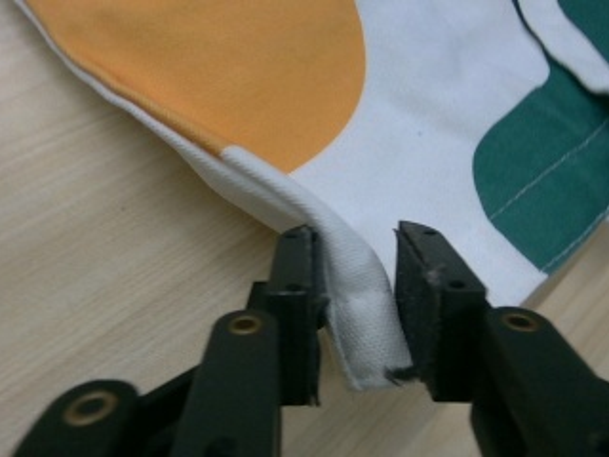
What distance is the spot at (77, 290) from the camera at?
About 12.8 centimetres
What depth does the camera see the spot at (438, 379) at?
About 7.7 centimetres
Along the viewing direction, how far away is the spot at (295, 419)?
About 11.7 centimetres
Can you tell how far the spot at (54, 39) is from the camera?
About 15.6 centimetres
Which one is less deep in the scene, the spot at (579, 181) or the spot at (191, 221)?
The spot at (191, 221)
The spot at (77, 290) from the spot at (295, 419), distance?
About 7.6 centimetres
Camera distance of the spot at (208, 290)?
About 13.2 centimetres
